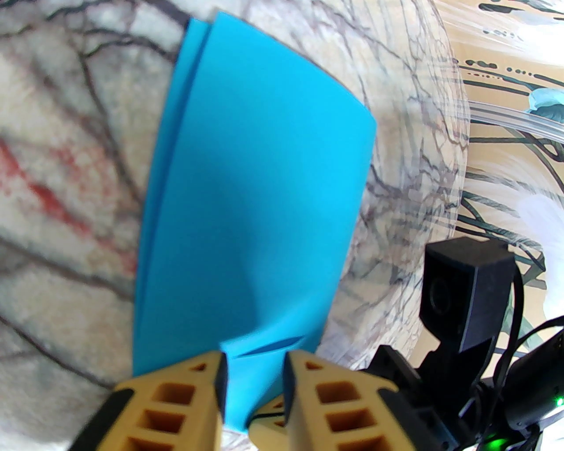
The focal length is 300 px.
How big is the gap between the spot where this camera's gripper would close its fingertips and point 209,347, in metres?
0.012

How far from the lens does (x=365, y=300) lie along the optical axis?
0.581ft

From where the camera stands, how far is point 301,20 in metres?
0.081

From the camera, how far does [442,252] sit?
4.34 inches

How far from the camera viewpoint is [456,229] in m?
0.556

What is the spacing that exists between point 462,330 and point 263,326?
0.084 m

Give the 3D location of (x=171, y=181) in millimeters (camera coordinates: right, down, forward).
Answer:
(-19, -8, 65)

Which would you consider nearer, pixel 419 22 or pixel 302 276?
pixel 302 276

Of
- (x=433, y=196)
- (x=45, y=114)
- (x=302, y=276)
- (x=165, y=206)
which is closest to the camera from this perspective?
(x=45, y=114)

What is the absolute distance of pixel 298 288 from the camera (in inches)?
4.26

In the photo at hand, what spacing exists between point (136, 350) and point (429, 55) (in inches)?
11.06

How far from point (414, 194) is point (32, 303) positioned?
23.7 cm

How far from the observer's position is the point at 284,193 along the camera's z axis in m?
0.091

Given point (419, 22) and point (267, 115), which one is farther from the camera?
point (419, 22)

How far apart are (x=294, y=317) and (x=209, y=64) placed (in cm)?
9.5

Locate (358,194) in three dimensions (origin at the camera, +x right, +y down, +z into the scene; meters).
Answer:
(0.045, -0.010, 0.123)

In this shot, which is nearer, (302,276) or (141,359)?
(141,359)

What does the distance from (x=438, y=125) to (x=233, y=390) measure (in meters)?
0.281

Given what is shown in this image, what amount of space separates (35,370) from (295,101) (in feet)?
0.346

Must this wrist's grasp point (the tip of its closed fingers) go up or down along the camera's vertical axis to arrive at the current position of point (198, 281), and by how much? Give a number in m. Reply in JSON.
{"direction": "up", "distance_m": 0.028}

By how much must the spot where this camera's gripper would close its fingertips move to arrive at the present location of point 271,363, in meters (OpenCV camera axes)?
(0.012, 0.016, 0.021)

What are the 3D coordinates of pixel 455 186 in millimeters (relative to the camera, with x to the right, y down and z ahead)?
(323, -48, 388)

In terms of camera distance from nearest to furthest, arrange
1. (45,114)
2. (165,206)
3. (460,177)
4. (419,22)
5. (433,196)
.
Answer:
(45,114), (165,206), (419,22), (433,196), (460,177)

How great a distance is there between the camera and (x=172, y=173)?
0.065 m

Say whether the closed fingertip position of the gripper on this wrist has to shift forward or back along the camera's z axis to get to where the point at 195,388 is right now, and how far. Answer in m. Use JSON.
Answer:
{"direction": "back", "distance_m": 0.027}

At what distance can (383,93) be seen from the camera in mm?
131

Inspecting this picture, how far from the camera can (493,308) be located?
8.8 cm
